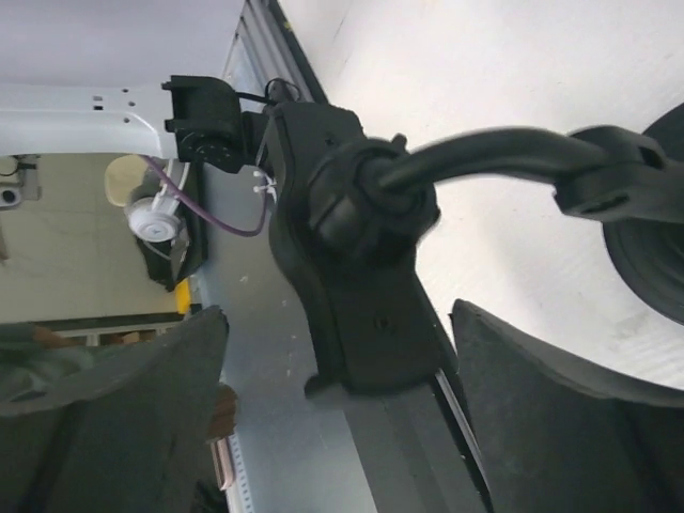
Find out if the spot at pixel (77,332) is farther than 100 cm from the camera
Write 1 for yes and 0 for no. 1
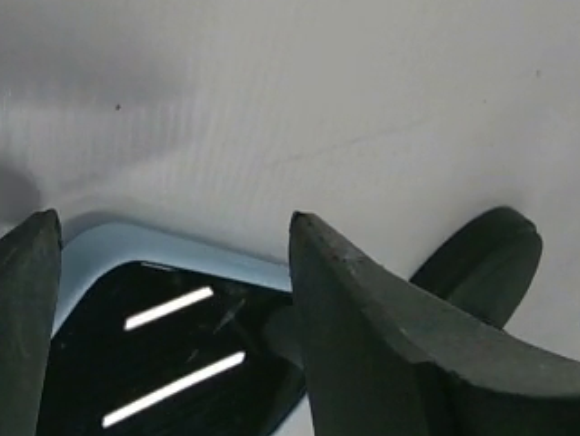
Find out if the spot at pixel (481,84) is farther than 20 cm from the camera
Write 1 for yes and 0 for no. 1
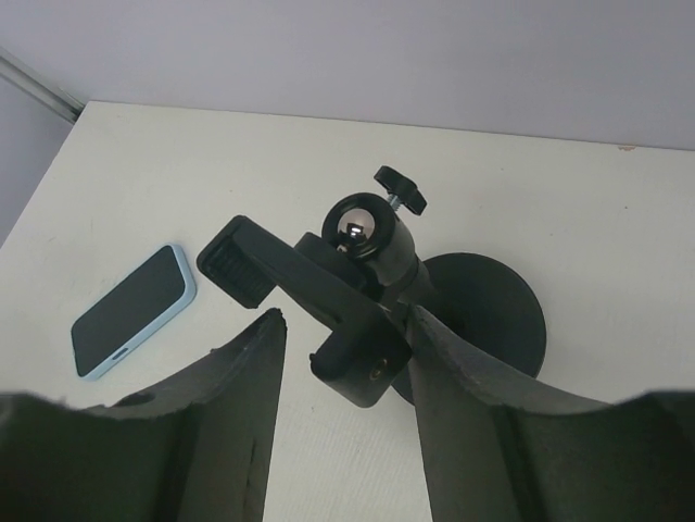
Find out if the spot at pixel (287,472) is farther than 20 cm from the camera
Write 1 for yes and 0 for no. 1
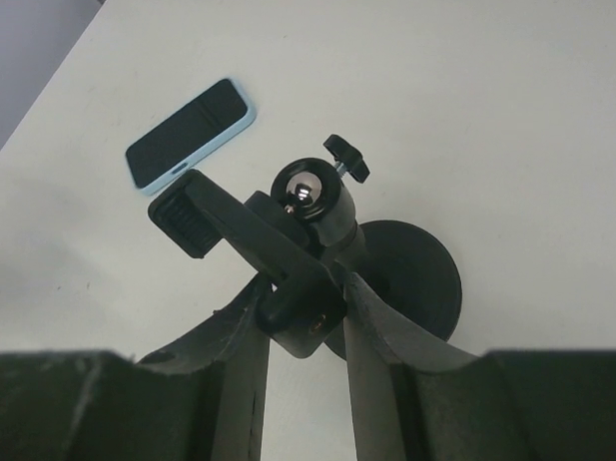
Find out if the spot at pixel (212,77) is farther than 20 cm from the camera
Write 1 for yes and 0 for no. 1
